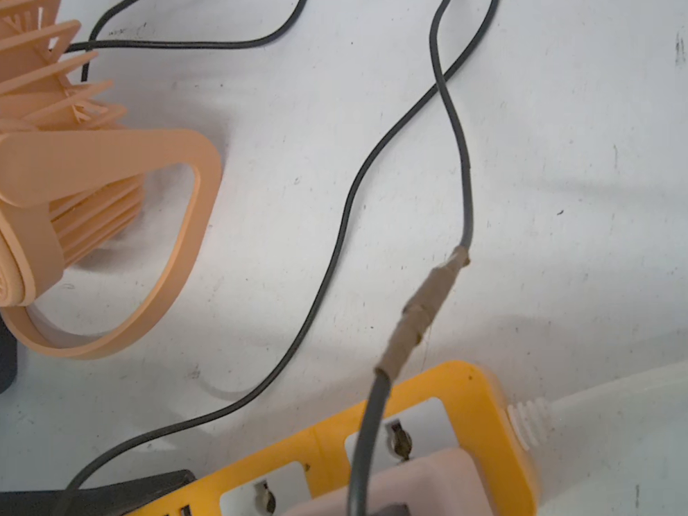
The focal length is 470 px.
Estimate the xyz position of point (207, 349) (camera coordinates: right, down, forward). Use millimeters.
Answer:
(-59, 38, 201)

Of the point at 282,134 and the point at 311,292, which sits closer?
the point at 311,292

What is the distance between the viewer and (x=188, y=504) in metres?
0.16

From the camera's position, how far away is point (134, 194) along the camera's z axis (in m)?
0.20

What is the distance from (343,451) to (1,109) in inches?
5.76

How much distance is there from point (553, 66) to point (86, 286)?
0.23m

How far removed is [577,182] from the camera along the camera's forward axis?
16.3 centimetres

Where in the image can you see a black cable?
(446, 95)

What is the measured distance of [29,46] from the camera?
0.16m

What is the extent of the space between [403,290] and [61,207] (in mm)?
125

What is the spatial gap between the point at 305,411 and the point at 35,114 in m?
0.13

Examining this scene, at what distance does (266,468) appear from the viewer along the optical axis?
6.11 inches

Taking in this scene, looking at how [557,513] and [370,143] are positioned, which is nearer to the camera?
[557,513]

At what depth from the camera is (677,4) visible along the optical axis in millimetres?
167

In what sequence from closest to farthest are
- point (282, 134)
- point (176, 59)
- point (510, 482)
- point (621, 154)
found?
point (510, 482), point (621, 154), point (282, 134), point (176, 59)

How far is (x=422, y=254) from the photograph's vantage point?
17.7cm

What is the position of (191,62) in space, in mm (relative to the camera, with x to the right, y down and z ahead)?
(-78, -92, 245)

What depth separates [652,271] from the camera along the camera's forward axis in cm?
14.9
